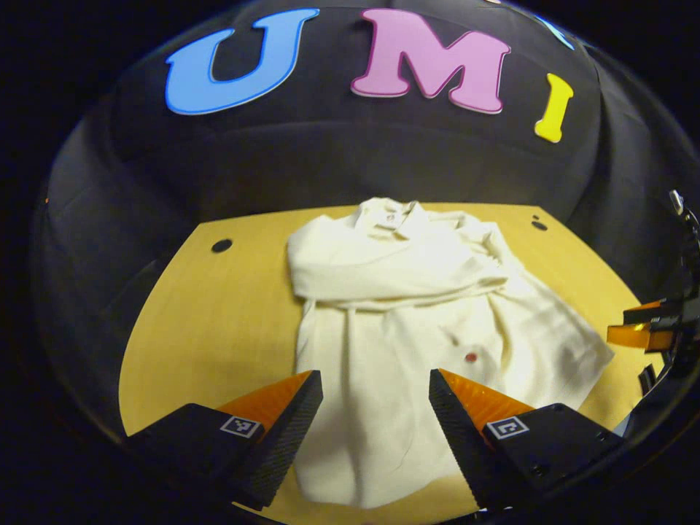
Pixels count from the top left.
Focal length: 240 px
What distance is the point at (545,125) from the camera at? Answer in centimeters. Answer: Estimated at 35 centimeters.
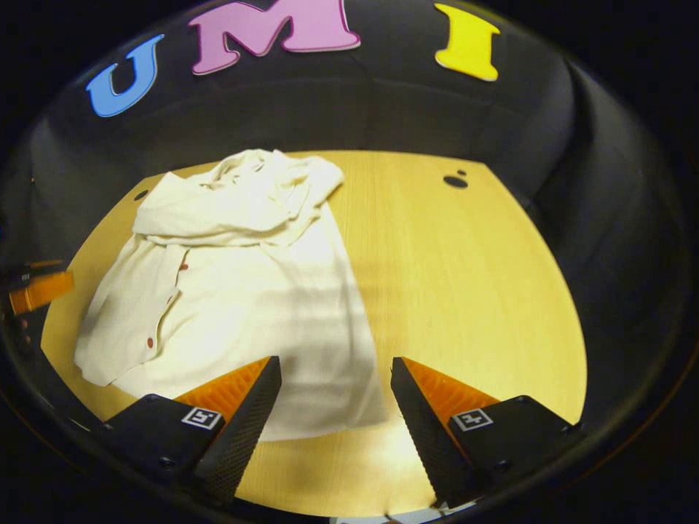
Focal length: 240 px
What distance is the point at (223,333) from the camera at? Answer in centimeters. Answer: Estimated at 22 centimeters.
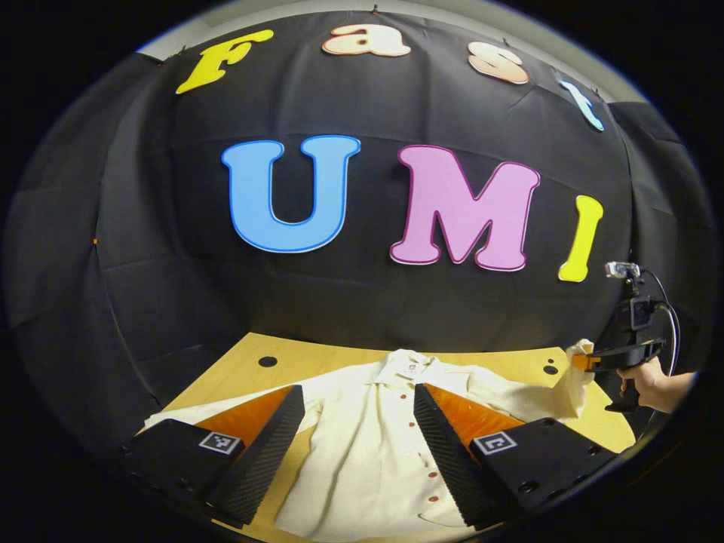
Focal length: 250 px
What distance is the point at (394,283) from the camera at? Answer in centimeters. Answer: Estimated at 58 centimeters.
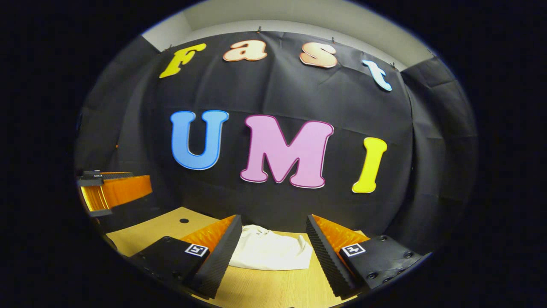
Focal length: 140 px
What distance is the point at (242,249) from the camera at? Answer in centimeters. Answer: Estimated at 42 centimeters.
